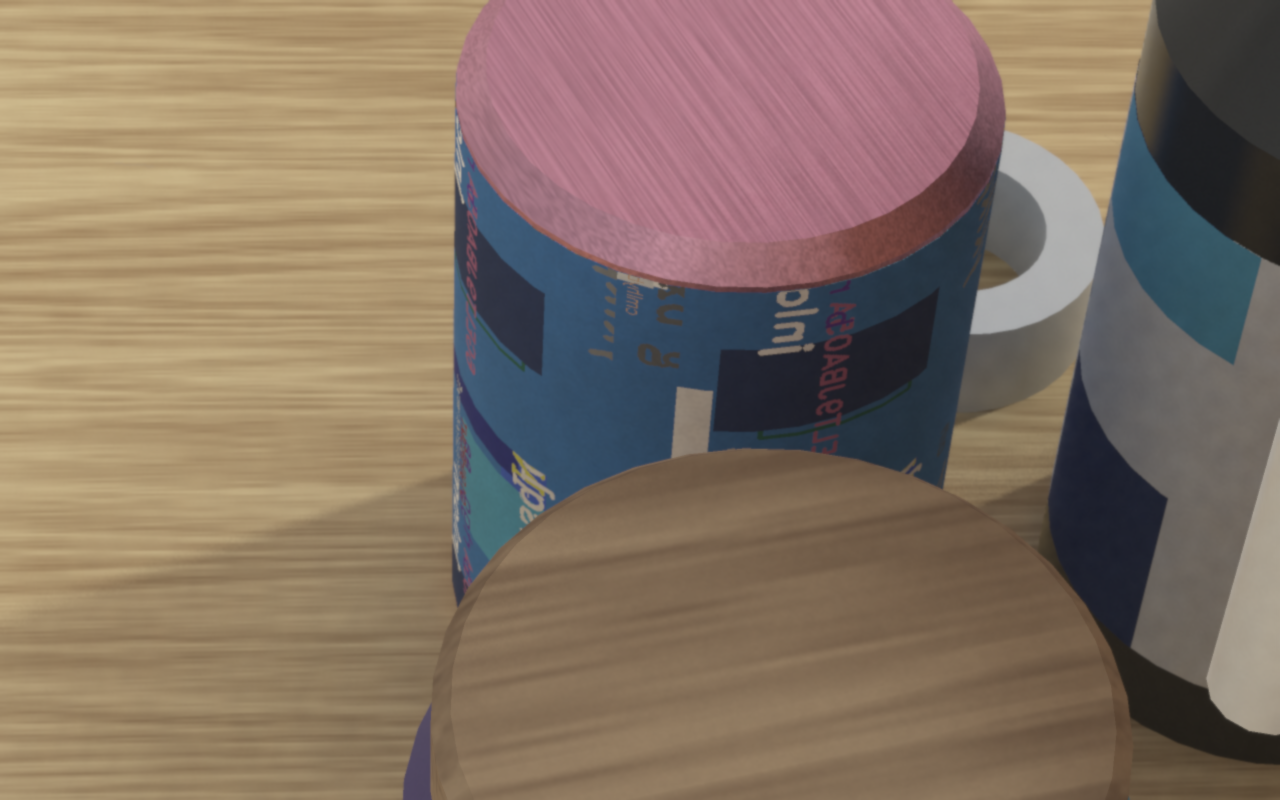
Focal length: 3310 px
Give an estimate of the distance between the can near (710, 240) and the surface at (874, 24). Around 4.8 cm
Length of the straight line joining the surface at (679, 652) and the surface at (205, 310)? Around 23.9 cm
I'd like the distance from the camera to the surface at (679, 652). Around 33.6 cm
